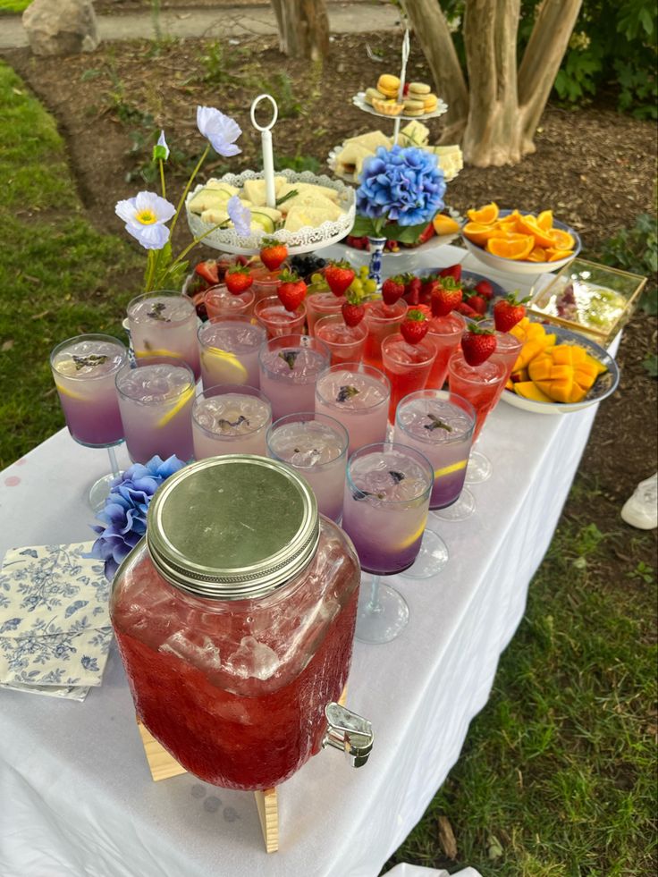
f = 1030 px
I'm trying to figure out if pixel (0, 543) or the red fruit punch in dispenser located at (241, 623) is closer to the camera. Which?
red fruit punch in dispenser located at (241, 623)
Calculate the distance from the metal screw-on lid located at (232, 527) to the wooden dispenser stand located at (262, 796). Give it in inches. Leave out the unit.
9.6
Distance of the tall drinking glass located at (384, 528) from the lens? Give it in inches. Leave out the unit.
38.3
